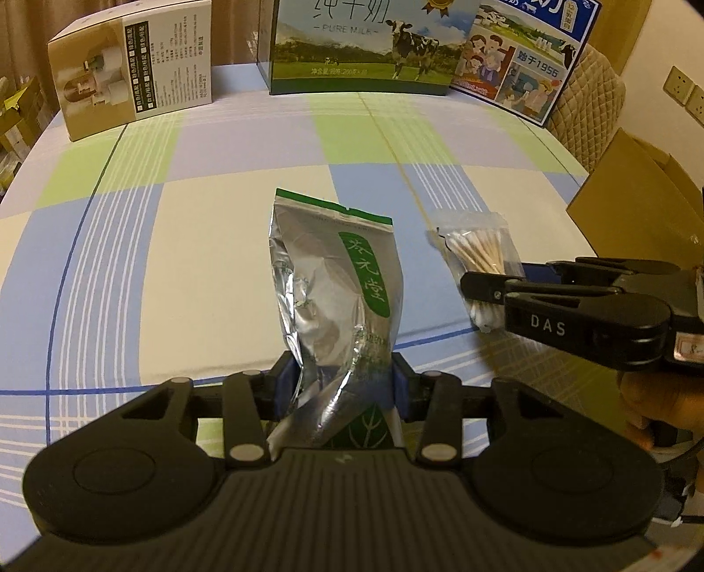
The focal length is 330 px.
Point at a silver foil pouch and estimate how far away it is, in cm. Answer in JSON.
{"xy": [334, 285], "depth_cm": 14.5}
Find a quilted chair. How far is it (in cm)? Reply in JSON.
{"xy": [589, 110], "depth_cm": 56.5}
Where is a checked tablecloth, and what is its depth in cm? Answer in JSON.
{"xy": [176, 264], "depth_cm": 20.1}
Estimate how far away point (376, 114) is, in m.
0.35
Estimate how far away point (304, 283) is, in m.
0.15
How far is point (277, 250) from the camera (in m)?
0.16
